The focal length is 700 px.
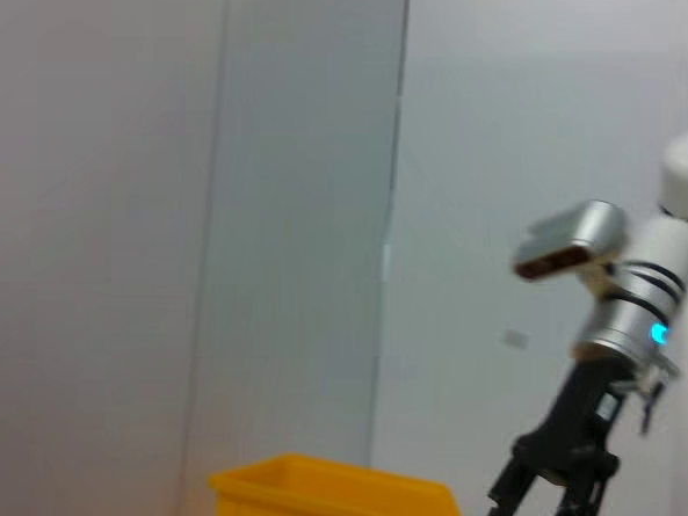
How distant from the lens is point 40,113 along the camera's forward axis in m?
0.535

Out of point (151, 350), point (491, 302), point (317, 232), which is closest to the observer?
point (151, 350)

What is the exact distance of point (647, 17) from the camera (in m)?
0.937

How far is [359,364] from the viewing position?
99.6 centimetres

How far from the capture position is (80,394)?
0.580 m

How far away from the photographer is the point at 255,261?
0.778 m

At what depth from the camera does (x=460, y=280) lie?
3.300 ft

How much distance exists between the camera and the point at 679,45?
0.919 meters

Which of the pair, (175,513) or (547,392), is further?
(547,392)

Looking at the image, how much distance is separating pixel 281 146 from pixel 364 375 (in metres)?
0.372

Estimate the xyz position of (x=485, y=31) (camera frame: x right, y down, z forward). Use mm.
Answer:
(201, -323, 1025)

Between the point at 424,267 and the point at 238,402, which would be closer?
the point at 238,402

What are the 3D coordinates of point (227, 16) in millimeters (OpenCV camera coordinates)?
(-117, -244, 720)

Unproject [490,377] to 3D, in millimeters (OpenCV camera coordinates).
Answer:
(200, 164, 975)

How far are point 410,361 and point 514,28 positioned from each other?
493mm

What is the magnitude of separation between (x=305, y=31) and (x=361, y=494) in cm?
52.7

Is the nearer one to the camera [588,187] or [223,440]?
[223,440]

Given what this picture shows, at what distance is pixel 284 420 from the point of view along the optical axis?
2.754ft

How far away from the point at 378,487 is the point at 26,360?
353 mm

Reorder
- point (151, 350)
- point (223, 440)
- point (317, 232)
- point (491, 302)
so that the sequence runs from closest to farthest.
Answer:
point (151, 350), point (223, 440), point (317, 232), point (491, 302)

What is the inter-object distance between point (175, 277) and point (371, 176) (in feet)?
1.356

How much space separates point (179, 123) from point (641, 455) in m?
0.681

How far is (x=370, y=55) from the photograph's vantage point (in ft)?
3.237
